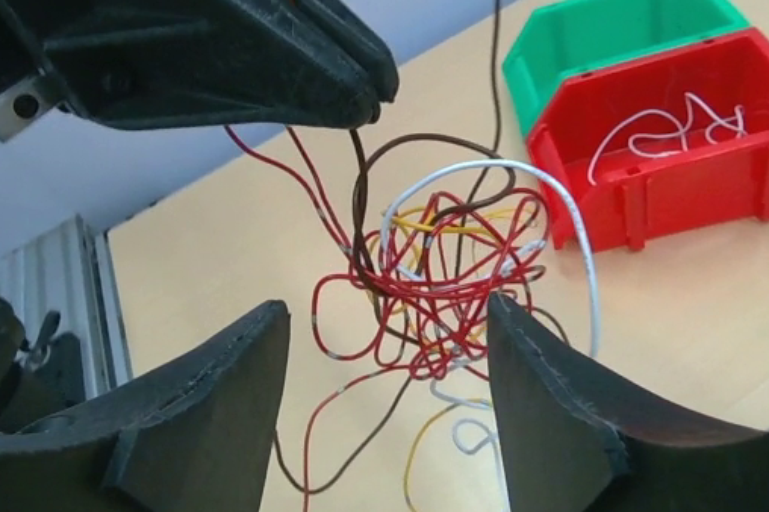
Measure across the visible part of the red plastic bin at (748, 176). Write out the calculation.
Physical size ≈ 12.9 cm
Edge pixels: (663, 53), (709, 222)
Size in pixels = √((709 − 663)² + (222 − 53)²) = 175 px
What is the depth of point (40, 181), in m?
0.64
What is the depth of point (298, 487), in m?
0.38
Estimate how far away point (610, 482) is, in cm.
5.8
